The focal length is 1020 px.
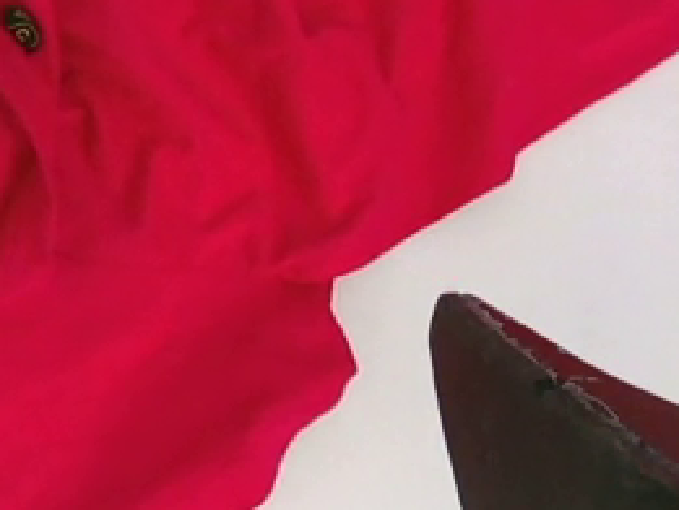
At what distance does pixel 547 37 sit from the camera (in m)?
0.419

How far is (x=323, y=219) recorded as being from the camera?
0.388 metres

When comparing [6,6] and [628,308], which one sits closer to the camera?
[6,6]

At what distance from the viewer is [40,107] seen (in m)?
0.338

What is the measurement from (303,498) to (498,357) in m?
0.291

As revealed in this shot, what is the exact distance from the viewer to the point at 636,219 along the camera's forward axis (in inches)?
17.59

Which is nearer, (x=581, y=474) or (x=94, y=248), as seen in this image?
(x=581, y=474)

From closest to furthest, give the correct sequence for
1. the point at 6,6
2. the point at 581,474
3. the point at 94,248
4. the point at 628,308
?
the point at 581,474 → the point at 6,6 → the point at 94,248 → the point at 628,308

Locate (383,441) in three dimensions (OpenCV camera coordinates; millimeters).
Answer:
(16, 73, 414)

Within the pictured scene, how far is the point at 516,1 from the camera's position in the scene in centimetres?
41.0

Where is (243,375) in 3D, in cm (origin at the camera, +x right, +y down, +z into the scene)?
(-3.6, 4.4, 37.6)

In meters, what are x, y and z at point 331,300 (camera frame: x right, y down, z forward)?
(-0.004, 0.018, 0.403)

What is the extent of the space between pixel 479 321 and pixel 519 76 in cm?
29.3

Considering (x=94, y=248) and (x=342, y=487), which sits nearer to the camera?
(x=94, y=248)

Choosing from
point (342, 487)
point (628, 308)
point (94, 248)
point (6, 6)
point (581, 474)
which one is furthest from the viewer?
point (628, 308)

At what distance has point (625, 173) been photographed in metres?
0.443

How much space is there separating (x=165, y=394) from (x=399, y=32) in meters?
0.164

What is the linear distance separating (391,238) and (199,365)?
8.9 cm

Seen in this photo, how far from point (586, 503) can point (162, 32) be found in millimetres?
296

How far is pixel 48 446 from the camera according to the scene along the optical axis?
0.364 meters

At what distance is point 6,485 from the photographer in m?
0.359

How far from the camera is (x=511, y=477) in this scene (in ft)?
0.405

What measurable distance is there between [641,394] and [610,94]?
34.6 centimetres
